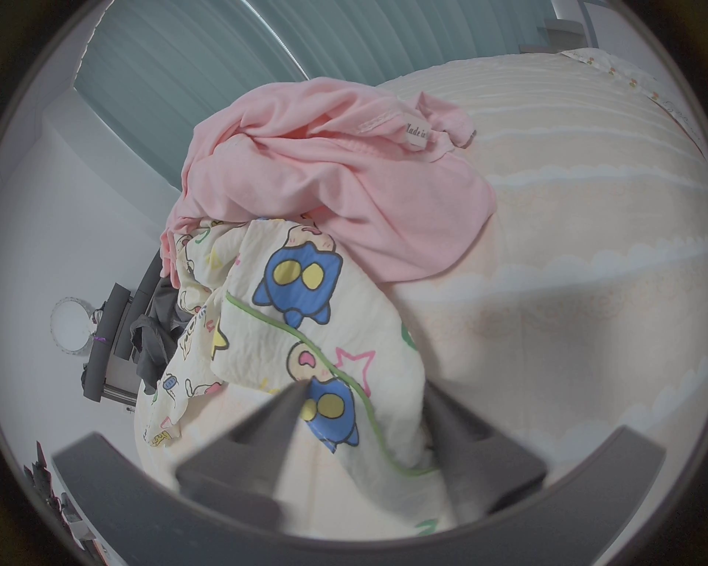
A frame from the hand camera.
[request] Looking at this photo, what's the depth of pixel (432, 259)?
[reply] Estimated at 90 millimeters.
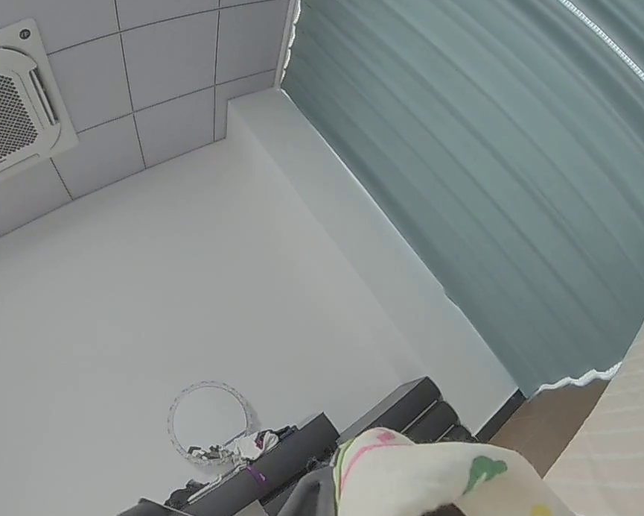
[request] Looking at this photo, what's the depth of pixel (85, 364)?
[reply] Estimated at 2109 millimeters.
